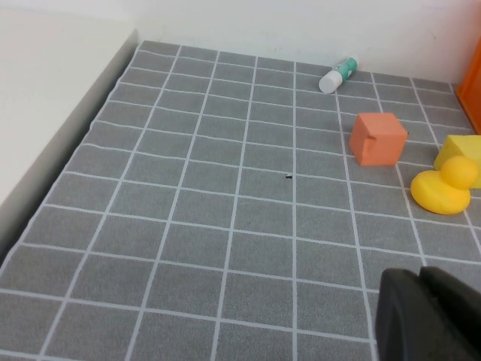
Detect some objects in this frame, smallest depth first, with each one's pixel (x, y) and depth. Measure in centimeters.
1. yellow rubber duck: [444, 191]; 37.2 cm
2. yellow block: [467, 146]; 39.8 cm
3. orange box: [376, 139]; 40.4 cm
4. orange box: [468, 92]; 51.8 cm
5. green and white tube: [340, 73]; 52.8 cm

